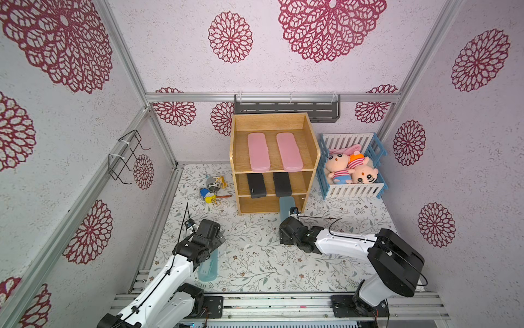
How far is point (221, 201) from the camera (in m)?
1.06
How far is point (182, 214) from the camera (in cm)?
102.4
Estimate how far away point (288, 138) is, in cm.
86.4
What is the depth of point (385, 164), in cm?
111.4
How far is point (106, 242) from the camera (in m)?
0.74
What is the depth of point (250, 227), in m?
0.97
